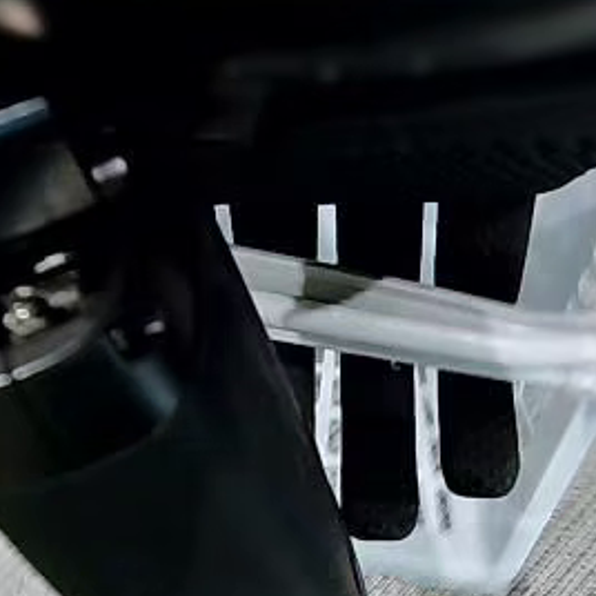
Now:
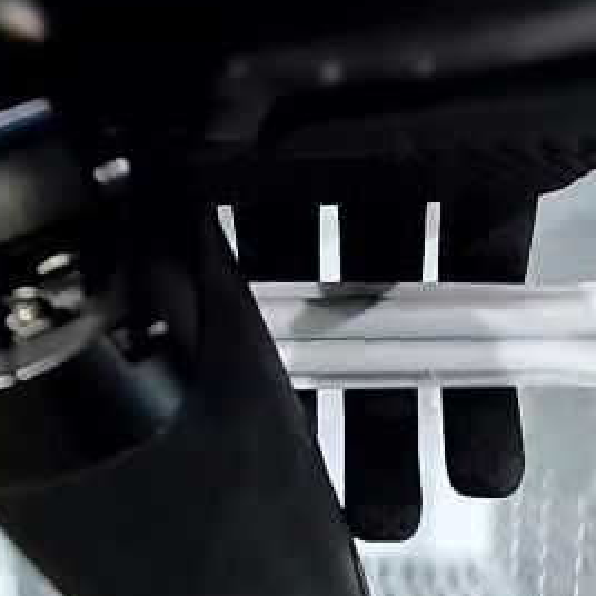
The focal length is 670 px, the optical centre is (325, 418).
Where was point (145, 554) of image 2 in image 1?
on the gripper
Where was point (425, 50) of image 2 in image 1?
on the gripper
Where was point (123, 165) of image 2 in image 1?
on the gripper
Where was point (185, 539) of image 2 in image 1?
on the gripper
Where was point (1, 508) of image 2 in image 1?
on the gripper
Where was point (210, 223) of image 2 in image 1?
on the gripper
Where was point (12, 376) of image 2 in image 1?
on the gripper
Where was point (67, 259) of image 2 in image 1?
on the gripper
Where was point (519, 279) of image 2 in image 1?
on the gripper
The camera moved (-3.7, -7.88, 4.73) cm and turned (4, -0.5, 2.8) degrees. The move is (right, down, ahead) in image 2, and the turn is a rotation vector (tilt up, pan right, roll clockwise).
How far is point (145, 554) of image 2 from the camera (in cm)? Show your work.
Match in image 1: it moves with the camera, so can't triangulate
Depth by eye ≈ 6.4 cm
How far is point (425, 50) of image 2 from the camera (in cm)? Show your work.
Match in image 1: it moves with the camera, so can't triangulate
Depth by eye ≈ 5.2 cm
